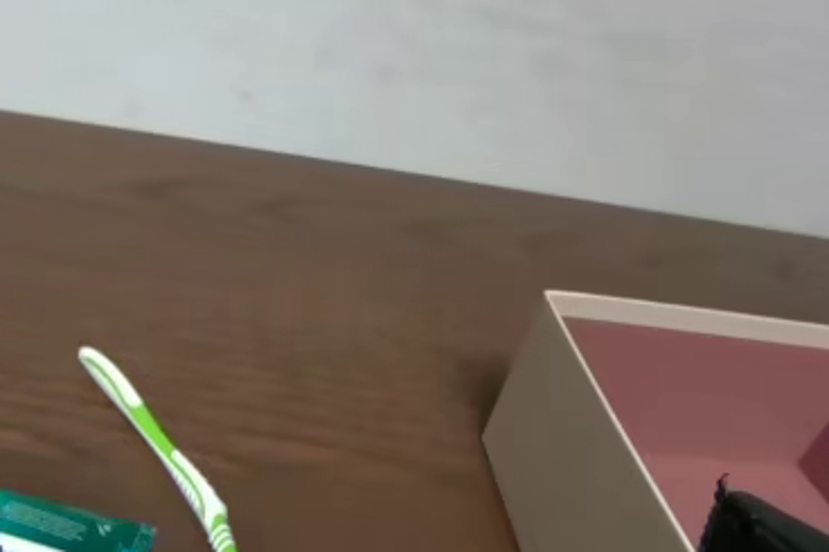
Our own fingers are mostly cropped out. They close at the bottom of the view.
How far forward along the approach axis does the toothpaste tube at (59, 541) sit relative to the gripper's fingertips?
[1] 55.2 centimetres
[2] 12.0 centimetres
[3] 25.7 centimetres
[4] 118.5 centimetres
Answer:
2
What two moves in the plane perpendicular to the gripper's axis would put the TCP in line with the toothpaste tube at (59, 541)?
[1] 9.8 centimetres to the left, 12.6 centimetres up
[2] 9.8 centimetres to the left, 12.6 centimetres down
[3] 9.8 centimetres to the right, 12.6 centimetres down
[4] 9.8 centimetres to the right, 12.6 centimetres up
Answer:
2
